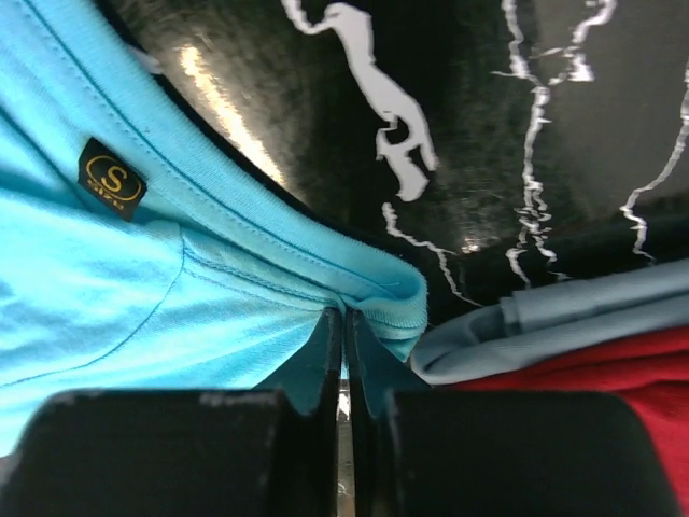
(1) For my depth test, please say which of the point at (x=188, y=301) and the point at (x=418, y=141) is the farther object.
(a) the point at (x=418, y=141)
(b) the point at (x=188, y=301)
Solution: (b)
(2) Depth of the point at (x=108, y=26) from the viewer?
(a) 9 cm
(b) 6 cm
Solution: (a)
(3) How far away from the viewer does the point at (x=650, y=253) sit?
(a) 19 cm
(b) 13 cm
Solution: (b)
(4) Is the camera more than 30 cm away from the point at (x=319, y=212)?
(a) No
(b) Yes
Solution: (a)
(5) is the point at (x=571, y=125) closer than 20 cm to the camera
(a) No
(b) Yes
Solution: (b)
